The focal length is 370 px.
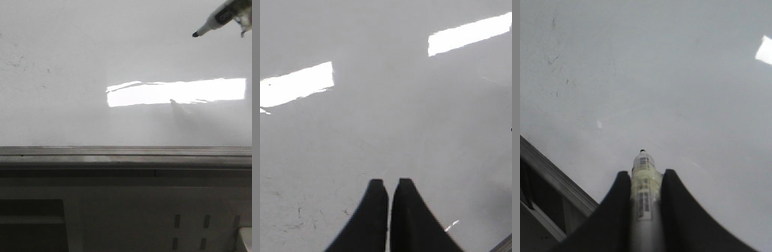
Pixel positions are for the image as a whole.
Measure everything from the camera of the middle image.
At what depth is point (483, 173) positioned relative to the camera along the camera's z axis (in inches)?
15.33

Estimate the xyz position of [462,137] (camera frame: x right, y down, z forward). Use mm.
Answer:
(82, 12, 397)

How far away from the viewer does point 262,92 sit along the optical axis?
0.314m

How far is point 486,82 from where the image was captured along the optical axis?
451mm

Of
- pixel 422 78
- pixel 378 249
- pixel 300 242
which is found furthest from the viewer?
pixel 422 78

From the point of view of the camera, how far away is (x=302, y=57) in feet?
1.134

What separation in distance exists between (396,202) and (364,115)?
256mm

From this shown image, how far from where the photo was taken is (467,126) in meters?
0.406

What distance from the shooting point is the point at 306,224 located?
288mm

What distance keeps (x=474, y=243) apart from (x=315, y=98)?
0.646ft

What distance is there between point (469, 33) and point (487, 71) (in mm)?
58

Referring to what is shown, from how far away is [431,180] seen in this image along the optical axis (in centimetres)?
35.6

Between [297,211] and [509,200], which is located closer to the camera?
[297,211]

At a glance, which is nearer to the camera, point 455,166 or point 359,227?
point 359,227

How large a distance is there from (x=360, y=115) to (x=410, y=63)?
97 mm

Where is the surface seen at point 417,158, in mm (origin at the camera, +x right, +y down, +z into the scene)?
(30, 31, 359)

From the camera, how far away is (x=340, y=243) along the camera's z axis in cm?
7.9

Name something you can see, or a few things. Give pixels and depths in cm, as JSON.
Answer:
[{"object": "whiteboard", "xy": [375, 47], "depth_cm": 39.3}]
